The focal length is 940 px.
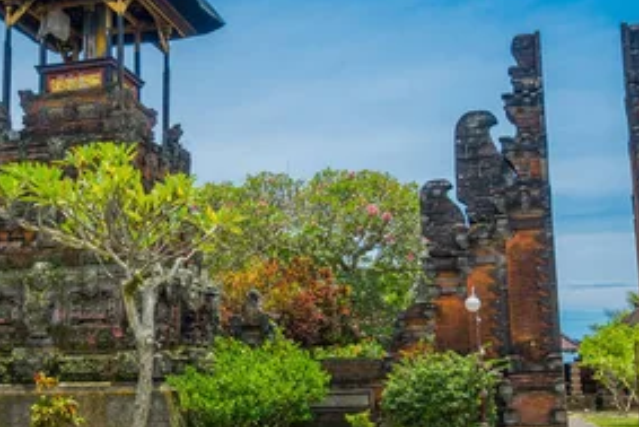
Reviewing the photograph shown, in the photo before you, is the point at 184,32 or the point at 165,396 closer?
the point at 165,396

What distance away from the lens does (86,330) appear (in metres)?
15.6

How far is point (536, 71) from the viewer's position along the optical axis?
1918 centimetres

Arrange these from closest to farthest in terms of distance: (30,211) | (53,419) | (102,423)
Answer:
(53,419), (102,423), (30,211)

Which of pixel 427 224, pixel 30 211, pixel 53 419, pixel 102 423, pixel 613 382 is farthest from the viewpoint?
pixel 613 382

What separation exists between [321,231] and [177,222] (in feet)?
69.9

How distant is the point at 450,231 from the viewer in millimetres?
19651

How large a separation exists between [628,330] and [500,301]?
1112 cm

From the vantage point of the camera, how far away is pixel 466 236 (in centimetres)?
1844

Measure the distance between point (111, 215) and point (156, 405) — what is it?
3.65 meters

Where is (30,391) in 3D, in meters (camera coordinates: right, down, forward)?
(-4.66, 2.87, 14.79)

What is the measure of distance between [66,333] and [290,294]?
12.2 metres

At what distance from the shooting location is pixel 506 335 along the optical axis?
1803 centimetres

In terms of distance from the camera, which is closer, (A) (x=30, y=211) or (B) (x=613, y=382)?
(A) (x=30, y=211)

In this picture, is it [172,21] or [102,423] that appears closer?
[102,423]

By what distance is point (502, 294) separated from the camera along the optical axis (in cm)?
1813

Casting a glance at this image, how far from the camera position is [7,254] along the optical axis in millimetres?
16504

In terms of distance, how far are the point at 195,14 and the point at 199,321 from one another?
21.8ft

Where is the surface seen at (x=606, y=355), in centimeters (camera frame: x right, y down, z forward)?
(810, 405, 2706)

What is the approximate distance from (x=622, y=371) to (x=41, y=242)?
54.2ft

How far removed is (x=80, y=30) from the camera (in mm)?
18983

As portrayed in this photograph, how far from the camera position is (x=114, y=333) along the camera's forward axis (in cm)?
1547

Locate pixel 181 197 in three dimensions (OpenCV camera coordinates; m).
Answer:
(-1.73, -0.20, 11.71)
